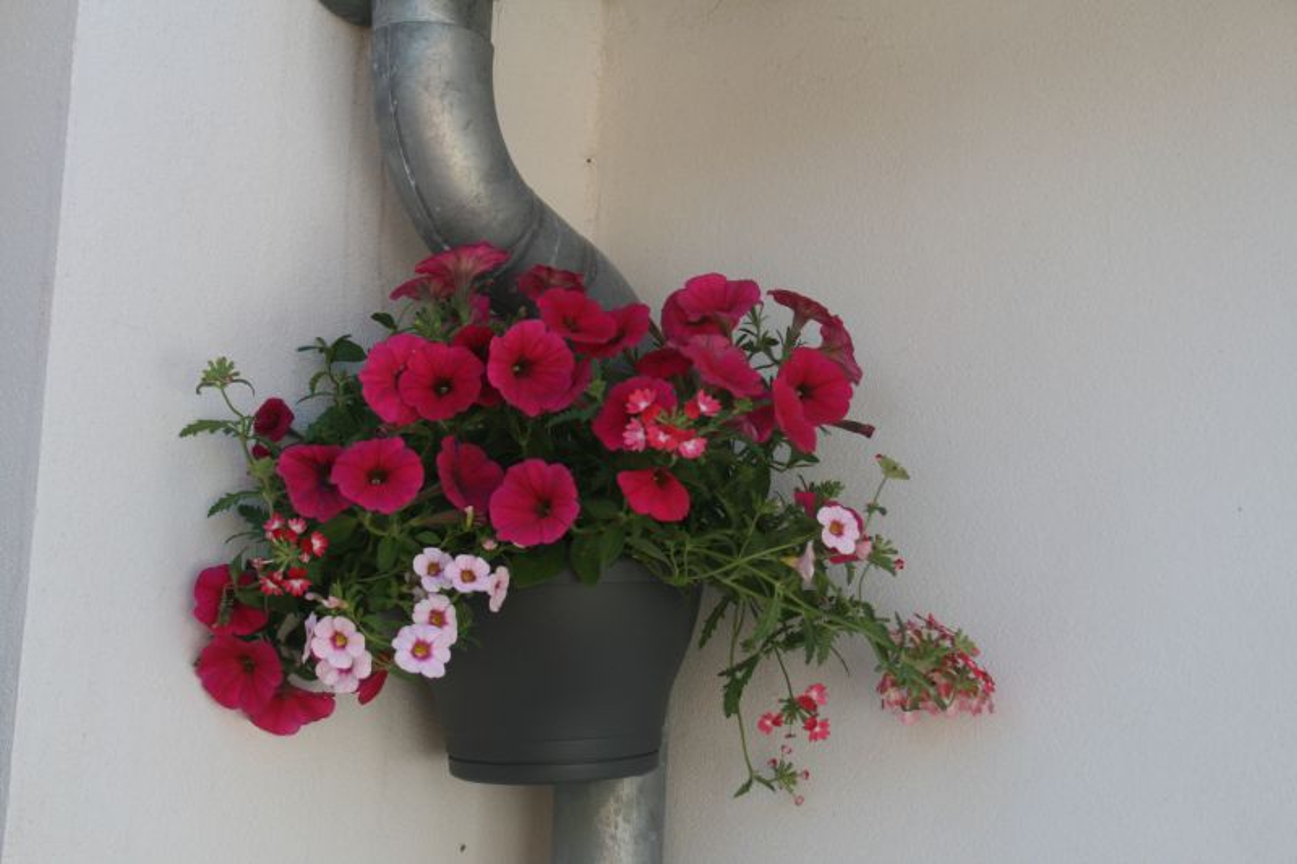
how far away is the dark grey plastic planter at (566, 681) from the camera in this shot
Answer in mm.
1582mm.
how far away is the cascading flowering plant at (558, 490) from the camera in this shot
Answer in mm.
1506mm.
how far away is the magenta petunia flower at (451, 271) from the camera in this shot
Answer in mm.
1608mm.
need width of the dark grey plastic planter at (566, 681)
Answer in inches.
8.9in.
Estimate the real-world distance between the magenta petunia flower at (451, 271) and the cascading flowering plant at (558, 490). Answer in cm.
21.6cm.
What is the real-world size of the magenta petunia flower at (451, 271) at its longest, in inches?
3.7in.
